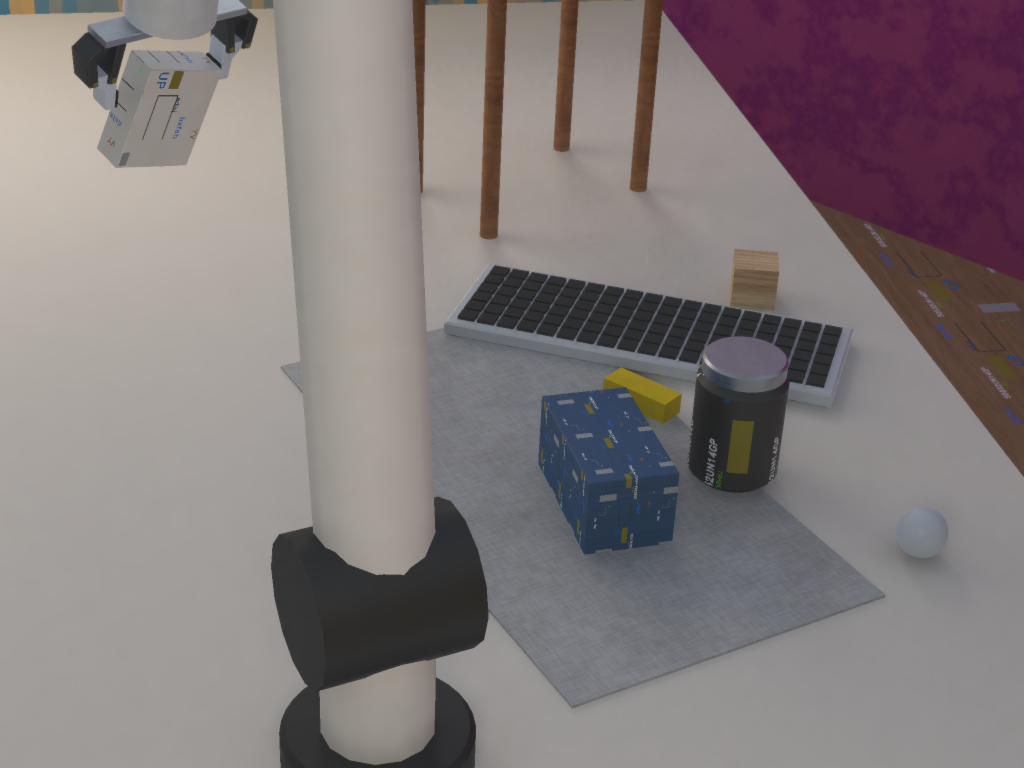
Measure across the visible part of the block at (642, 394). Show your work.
True size ≈ 7.1 cm
Endpoints: (604, 378), (679, 411)
Apparent size = √((679 − 604)² + (411 − 378)²) = 82 px
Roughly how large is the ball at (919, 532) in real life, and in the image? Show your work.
True size ≈ 3.9 cm
Endpoints: (896, 532), (948, 532)
Apparent size = 948 − 896 = 52 px
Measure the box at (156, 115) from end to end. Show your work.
True size ≈ 9.1 cm
Endpoints: (139, 166), (179, 51)
Apparent size = √((179 − 139)² + (166 − 51)²) = 122 px
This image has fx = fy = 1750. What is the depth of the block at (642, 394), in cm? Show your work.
Depth = focal length × true size ÷ apparent size = 1750 × 7.1 ÷ 82 = 151.5 cm
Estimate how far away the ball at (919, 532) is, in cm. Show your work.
Depth = focal length × true size ÷ apparent size = 1750 × 3.9 ÷ 52 = 131.2 cm
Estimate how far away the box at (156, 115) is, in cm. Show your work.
Depth = focal length × true size ÷ apparent size = 1750 × 9.1 ÷ 122 = 130.5 cm
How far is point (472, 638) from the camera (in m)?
1.05
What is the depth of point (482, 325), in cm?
159.9
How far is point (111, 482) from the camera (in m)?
1.39
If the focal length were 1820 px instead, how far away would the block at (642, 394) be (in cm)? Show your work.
Depth = focal length × true size ÷ apparent size = 1820 × 7.1 ÷ 82 = 157.6 cm
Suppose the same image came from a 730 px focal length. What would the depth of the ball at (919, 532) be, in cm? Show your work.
Depth = focal length × true size ÷ apparent size = 730 × 3.9 ÷ 52 = 54.8 cm
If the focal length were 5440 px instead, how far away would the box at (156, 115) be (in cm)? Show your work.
Depth = focal length × true size ÷ apparent size = 5440 × 9.1 ÷ 122 = 405.8 cm
